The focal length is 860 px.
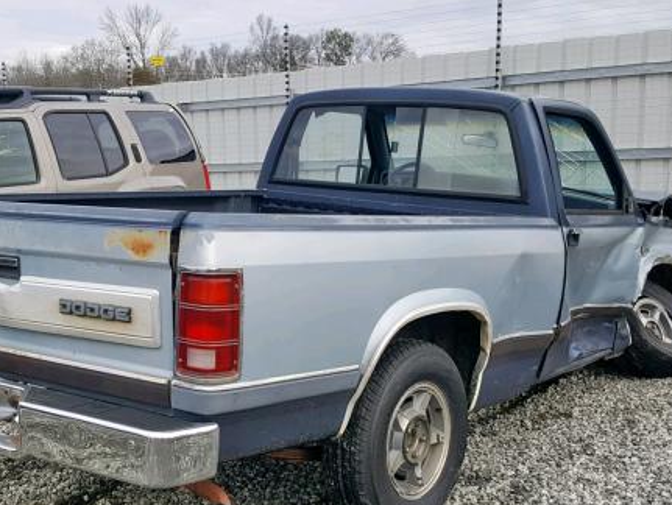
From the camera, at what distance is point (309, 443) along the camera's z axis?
3.03m

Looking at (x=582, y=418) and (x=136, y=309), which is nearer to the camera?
(x=136, y=309)

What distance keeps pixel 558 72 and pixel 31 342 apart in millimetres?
10597

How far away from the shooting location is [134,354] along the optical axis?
9.03 ft

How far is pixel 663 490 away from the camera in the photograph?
4063 mm

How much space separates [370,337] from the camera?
3109 mm

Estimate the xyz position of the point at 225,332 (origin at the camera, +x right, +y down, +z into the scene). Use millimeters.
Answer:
(-342, 248, 2616)

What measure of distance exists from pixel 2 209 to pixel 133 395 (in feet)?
2.97

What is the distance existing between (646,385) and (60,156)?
4648 mm

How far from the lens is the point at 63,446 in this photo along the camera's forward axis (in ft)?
8.90

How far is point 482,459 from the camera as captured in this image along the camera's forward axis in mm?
4436

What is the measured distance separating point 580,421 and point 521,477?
3.47 ft

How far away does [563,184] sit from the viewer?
15.1 ft

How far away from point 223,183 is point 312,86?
248 centimetres

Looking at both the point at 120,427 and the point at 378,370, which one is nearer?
the point at 120,427

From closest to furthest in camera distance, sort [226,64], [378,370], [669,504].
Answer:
[378,370], [669,504], [226,64]

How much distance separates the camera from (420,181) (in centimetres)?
457

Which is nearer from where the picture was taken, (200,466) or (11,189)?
(200,466)

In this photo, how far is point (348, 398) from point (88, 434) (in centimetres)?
94

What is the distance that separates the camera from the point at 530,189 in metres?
4.20

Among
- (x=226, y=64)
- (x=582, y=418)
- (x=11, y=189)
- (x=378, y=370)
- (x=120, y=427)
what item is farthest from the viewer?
(x=226, y=64)

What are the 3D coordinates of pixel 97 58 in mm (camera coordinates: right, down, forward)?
(-9524, -7735, 34158)

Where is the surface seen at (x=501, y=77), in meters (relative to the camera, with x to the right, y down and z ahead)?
(2.38, -2.53, 12.64)
